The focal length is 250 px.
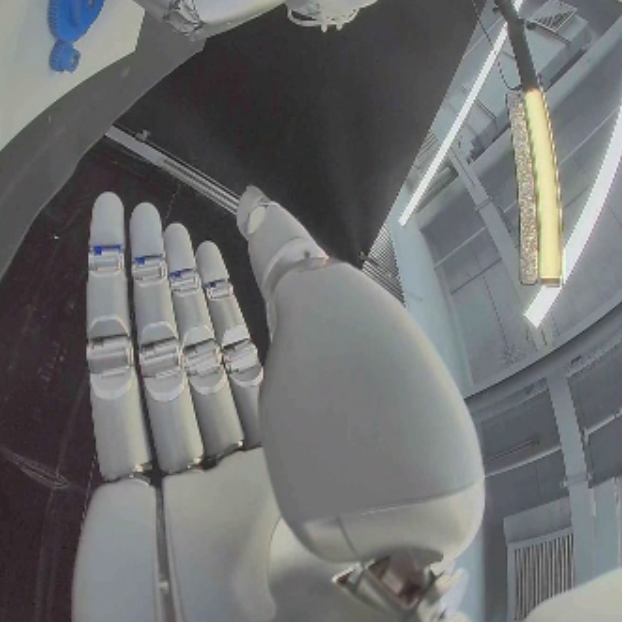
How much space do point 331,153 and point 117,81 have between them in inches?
33.62

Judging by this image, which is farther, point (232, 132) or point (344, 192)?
point (344, 192)

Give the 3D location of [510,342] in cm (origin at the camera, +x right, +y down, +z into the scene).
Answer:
(188.3, 26.1, 199.7)

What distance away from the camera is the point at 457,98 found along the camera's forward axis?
2.55 meters

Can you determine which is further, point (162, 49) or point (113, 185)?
point (113, 185)

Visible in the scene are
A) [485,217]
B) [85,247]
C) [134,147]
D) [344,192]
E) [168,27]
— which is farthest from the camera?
[485,217]

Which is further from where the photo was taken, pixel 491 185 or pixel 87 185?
pixel 491 185

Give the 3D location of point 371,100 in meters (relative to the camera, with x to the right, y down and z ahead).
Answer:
(0.241, -0.642, 0.832)

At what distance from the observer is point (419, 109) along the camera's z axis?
88.2 cm

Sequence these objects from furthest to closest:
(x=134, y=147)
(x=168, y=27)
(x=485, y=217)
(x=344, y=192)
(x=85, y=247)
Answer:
1. (x=485, y=217)
2. (x=344, y=192)
3. (x=134, y=147)
4. (x=85, y=247)
5. (x=168, y=27)

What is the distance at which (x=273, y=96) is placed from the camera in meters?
0.76

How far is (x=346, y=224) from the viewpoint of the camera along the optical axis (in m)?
1.19

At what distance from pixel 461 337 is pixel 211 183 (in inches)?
102.02

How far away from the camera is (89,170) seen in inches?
23.41

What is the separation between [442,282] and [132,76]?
301.8cm

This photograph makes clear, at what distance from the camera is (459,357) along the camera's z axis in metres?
2.35

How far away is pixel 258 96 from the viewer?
0.75m

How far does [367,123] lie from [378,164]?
0.17 m

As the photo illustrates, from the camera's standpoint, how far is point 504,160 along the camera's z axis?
223.6cm

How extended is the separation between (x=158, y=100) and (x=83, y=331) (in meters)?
0.67

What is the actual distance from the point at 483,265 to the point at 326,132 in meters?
2.28

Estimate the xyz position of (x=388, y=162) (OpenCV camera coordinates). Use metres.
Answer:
(0.346, -0.518, 1.019)

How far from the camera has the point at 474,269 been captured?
94.76 inches
